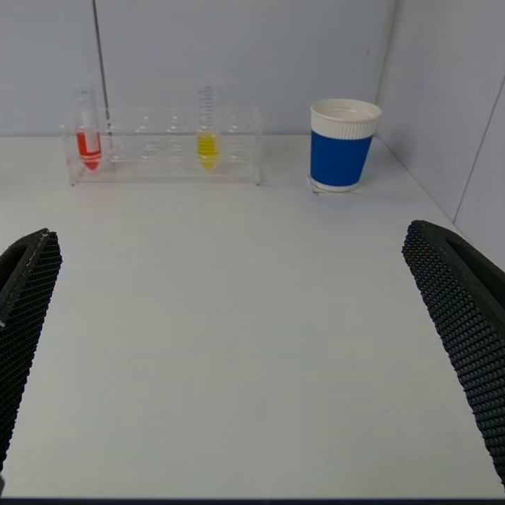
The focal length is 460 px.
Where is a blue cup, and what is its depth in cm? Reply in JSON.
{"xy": [344, 118], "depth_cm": 53.0}
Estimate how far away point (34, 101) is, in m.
0.687
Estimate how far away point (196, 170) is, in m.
0.566
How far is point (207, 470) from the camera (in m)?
0.260
